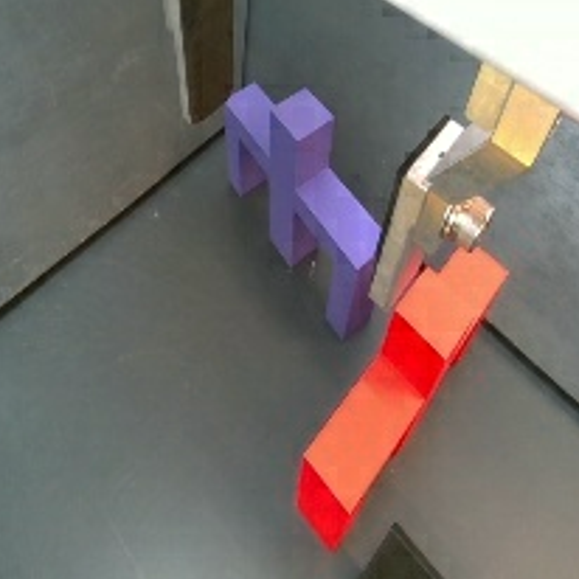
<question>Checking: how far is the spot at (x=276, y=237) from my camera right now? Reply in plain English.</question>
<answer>The distance between the lens and the spot at (x=276, y=237) is 35.8cm.</answer>
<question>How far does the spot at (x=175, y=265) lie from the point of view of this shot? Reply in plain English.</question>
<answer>Looking through the camera, the spot at (x=175, y=265) is about 35.2cm away.</answer>
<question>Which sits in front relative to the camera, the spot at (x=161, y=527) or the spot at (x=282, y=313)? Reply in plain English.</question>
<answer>Depth-wise, of the spot at (x=161, y=527) and the spot at (x=282, y=313), the nearer is the spot at (x=161, y=527).</answer>
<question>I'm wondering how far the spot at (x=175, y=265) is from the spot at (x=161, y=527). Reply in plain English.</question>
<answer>The actual distance between the spot at (x=161, y=527) and the spot at (x=175, y=265) is close to 15.1cm.</answer>
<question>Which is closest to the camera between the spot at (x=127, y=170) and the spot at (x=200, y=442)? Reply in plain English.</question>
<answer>Looking at the spot at (x=127, y=170) and the spot at (x=200, y=442), the camera sits closer to the spot at (x=200, y=442).</answer>
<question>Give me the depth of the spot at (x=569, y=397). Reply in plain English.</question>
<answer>From the lens, the spot at (x=569, y=397) is about 32.1cm away.</answer>
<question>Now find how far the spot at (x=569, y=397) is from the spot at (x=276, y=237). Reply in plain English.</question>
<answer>The distance from the spot at (x=276, y=237) to the spot at (x=569, y=397) is 22.7cm.</answer>
